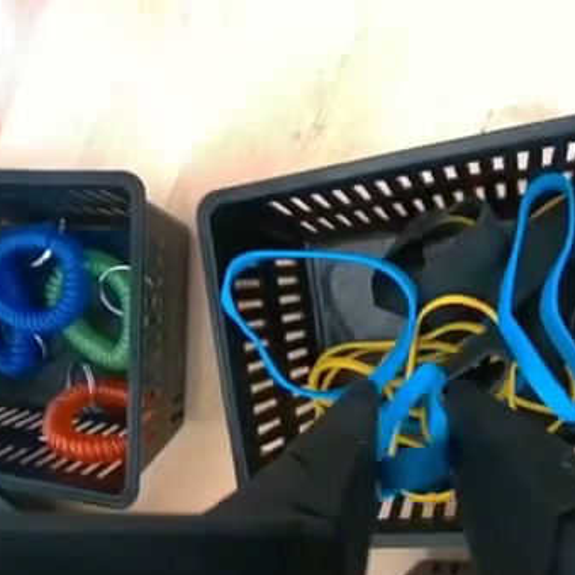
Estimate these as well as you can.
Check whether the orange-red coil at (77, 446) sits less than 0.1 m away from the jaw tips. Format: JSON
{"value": false}

